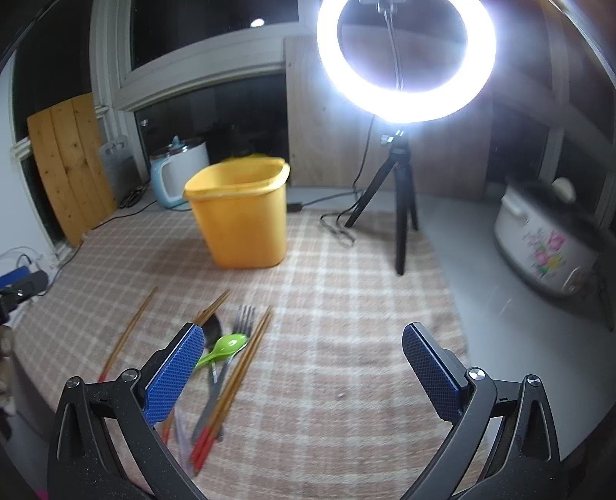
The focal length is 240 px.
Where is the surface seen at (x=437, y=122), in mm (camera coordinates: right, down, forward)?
(334, -334, 453)

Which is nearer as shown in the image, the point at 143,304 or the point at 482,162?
the point at 143,304

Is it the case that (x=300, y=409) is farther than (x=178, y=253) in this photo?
No

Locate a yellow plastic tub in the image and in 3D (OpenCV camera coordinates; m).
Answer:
[241, 214], at (-0.081, -0.054, 0.295)

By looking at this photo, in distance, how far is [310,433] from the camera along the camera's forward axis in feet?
0.591

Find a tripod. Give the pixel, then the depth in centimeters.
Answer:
(400, 192), 31.1 centimeters

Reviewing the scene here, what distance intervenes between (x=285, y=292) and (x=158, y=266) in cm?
25.3

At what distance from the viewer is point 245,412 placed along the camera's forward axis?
0.199 m

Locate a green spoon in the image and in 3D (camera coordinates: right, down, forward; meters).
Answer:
[223, 348], at (-0.092, 0.107, 0.246)

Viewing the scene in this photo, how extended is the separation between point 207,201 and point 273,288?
0.150m

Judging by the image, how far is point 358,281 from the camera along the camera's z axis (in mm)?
337

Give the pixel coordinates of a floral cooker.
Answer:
(547, 242)

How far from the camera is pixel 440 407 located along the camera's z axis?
6.3 centimetres

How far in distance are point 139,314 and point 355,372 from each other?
31.7cm

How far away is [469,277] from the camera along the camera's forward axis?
0.325m

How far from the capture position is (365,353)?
0.245 metres

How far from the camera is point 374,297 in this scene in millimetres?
310

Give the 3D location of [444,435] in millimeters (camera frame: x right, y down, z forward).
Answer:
(141, 180, 154)

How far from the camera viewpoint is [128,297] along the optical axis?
321 mm

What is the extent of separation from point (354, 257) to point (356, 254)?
0.035 feet

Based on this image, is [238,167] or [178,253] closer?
[238,167]
